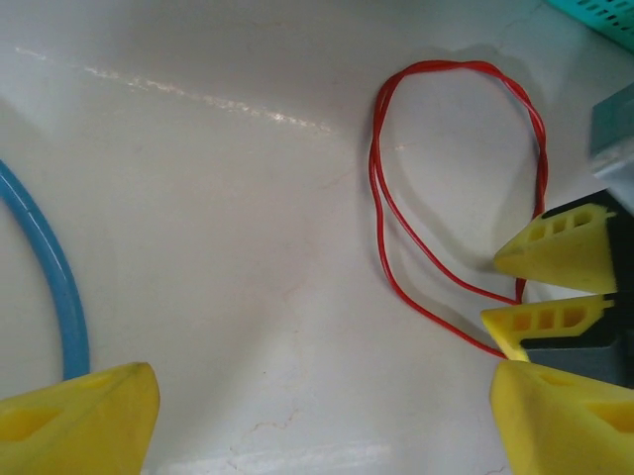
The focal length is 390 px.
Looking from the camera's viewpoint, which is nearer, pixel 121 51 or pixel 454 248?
pixel 121 51

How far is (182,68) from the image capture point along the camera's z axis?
0.592 feet

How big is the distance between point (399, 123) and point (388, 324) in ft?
0.378

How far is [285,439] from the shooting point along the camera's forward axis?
0.177 m

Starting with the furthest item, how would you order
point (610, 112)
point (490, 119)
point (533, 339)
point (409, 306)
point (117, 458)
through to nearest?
point (490, 119)
point (409, 306)
point (533, 339)
point (610, 112)
point (117, 458)

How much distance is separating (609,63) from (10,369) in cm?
45.0

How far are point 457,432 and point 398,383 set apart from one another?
49mm

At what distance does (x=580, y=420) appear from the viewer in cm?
6.4

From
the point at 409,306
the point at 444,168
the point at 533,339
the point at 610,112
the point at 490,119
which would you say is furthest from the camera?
the point at 490,119

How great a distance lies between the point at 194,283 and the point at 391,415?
121 millimetres

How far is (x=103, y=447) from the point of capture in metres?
0.073

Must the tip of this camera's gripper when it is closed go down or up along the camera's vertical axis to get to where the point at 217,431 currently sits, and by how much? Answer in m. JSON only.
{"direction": "down", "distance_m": 0.049}

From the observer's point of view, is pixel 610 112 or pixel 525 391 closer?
pixel 525 391

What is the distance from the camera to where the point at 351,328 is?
197 mm

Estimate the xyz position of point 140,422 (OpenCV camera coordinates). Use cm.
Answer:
(-4.0, 4.2, 8.7)

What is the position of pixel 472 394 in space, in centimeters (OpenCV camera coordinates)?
(8.9, 9.1, 22.3)

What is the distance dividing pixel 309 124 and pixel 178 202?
78 mm

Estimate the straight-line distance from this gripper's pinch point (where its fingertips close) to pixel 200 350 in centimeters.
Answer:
9.1

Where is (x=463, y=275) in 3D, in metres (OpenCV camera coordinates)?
(0.087, 0.023, 0.232)

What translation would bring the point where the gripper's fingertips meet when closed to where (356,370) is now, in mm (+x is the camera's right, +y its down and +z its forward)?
(18, 32, 102)

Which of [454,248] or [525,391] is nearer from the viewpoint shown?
[525,391]

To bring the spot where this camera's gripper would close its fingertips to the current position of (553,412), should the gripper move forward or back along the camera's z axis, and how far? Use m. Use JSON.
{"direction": "back", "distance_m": 0.023}

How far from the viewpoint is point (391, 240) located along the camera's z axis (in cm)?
21.4

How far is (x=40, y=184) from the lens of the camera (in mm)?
151

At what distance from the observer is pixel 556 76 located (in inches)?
11.64

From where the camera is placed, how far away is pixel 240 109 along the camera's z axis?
189mm

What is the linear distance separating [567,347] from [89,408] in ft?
0.545
